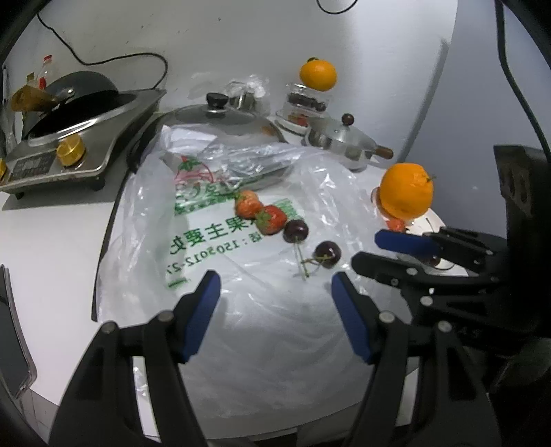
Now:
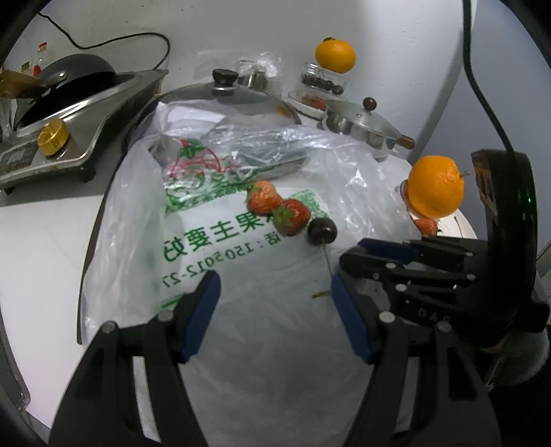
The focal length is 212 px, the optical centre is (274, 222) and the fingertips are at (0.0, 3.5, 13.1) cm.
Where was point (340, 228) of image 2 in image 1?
[313, 228]
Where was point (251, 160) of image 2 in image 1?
[238, 173]
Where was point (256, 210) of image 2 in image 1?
[241, 214]
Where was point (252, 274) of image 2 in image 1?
[238, 264]
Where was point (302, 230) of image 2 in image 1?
[280, 231]
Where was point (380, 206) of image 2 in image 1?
[352, 210]
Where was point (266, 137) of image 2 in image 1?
[248, 153]
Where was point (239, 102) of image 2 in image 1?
[229, 123]
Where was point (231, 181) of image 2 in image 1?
[222, 191]
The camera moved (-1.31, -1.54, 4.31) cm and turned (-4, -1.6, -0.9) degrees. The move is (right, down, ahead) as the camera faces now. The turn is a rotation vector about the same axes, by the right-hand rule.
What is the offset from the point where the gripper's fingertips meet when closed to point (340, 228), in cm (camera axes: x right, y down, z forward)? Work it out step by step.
Match in image 1: (313, 228)
Lens distortion: small
Corrected for the turn = (313, 228) rotated by (4, 1.6, 0.9) degrees = (319, 214)
Shift in x = 319 - 340 = -21 px
Pixels from centre = 319 - 274 = 45 px
Depth = (focal length * move right - pixels from centre * move ahead) / shift = (212 * (-1.31) - 45 * 4.31) / (-21) = (-277.72 - 193.95) / (-21) = -471.67 / (-21) = 22.5 cm
Right of the camera: about 7.3 cm
Down from the camera: about 0.7 cm
Offset = (right, down, depth) - fingertips = (7.3, 0.7, 22.5) - (0.0, 3.5, 13.1) = (7.3, -2.8, 9.4) cm
Between the fingers? no
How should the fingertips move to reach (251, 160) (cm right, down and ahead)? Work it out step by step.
Match in image 1: (238, 173)
Lens distortion: small
Corrected for the turn = (238, 173) rotated by (4, 1.6, 0.9) degrees = (244, 157)
Shift in x = 244 - 251 = -7 px, too small to triangulate
Depth: about 20.7 cm
Right of the camera: about -2.3 cm
Down from the camera: about -6.3 cm
Offset = (right, down, depth) - fingertips = (-2.3, -6.3, 20.7) - (0.0, 3.5, 13.1) = (-2.3, -9.8, 7.6) cm
Between the fingers? no
